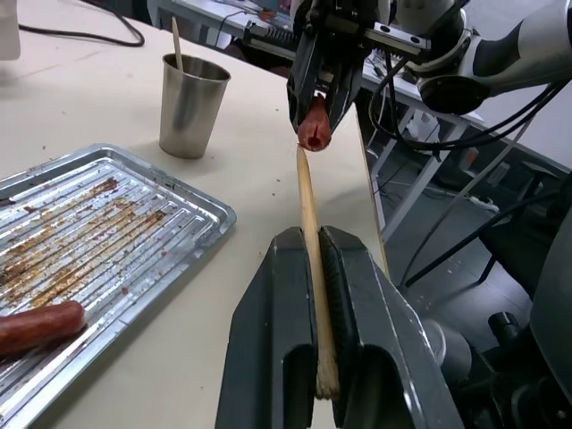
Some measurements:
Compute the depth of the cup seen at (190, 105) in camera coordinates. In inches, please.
I'd estimate 13.0 inches.
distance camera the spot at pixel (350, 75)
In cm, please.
Somewhere near 22.3 centimetres.
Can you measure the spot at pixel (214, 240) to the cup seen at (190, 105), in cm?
14.8 centimetres
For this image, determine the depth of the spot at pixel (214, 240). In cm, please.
25.9 centimetres or so.
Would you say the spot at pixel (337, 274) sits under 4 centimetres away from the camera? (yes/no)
No.
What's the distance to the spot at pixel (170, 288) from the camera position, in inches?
Somewhere near 8.3 inches.
